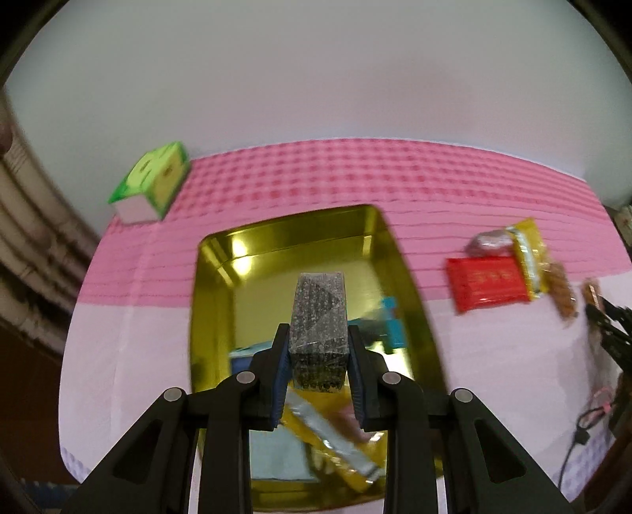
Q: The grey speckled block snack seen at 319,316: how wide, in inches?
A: I'd put it at 1.0 in.
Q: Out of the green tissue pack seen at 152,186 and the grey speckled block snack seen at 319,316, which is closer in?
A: Going with the grey speckled block snack.
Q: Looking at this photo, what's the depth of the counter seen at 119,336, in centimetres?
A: I'd say 21.0 cm.
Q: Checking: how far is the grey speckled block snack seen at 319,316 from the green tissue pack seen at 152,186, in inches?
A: Just about 12.3 in.
